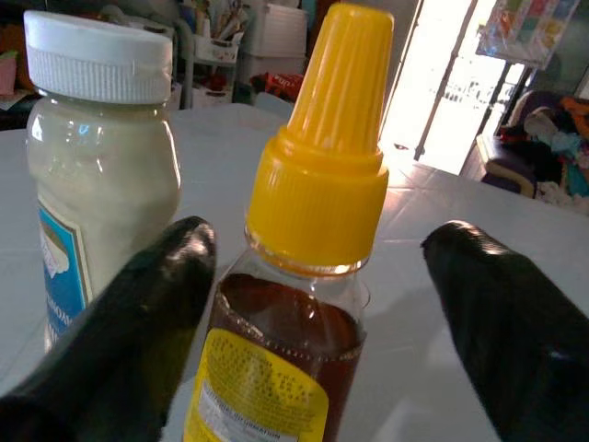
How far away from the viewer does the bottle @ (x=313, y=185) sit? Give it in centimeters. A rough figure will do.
7 centimeters.
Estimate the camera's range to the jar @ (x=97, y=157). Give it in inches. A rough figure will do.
4 inches.
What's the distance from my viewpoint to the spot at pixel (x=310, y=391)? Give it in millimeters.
88 millimeters.
